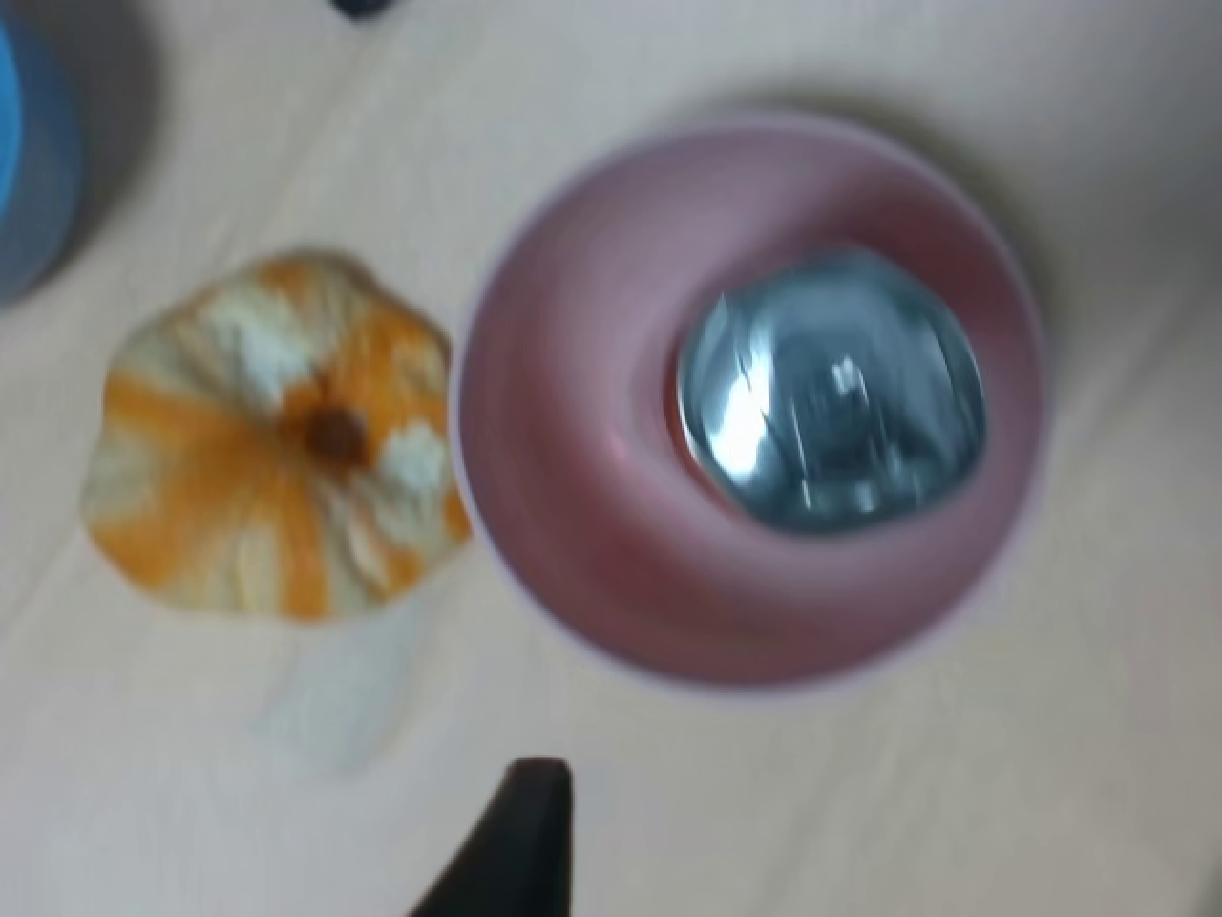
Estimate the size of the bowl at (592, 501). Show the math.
Actual size ≈ 14.5 cm
Edges: (453, 399), (1043, 399)
Size in pixels = 1043 - 453 = 590 px
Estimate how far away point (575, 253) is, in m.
0.312
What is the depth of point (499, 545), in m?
0.288
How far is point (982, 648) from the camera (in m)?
0.363
